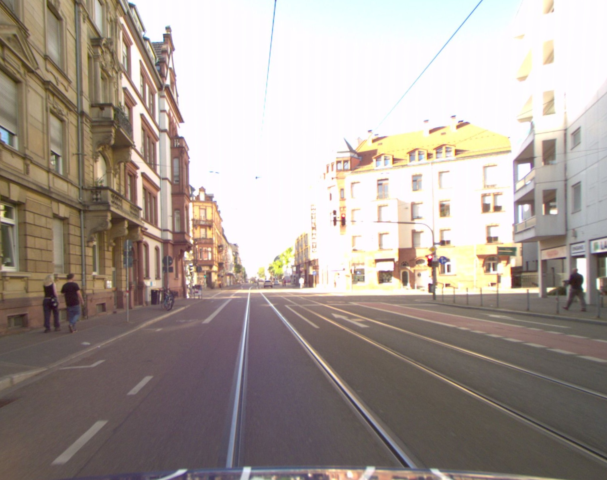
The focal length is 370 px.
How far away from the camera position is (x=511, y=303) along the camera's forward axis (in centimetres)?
2232

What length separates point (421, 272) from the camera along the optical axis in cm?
4845

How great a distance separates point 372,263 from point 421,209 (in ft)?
28.8

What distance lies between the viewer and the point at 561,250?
78.3ft

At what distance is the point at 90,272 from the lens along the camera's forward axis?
13.9m

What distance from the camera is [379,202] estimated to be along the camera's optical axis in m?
49.5

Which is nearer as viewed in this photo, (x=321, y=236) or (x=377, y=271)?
(x=377, y=271)

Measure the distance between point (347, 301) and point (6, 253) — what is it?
21.1 meters

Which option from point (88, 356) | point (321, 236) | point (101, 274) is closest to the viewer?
point (88, 356)

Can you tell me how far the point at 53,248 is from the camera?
39.6 ft

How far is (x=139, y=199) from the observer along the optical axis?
21.9 metres

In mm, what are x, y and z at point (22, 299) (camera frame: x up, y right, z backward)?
(-1737, -8421, -9636)

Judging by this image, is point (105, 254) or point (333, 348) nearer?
point (333, 348)

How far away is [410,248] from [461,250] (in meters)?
5.64

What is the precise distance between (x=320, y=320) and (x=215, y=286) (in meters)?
55.1

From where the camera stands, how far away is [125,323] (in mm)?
13248

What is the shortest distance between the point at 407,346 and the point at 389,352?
0.90 m

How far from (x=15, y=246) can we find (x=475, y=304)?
73.4 ft

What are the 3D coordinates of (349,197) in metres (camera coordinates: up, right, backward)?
(5.44, 5.57, -51.30)

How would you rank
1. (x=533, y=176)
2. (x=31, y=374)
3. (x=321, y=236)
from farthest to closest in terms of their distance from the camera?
(x=321, y=236)
(x=533, y=176)
(x=31, y=374)

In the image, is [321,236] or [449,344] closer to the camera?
[449,344]

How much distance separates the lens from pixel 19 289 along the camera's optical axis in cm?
956

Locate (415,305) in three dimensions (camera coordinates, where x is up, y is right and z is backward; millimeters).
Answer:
(-4049, 6472, -23022)
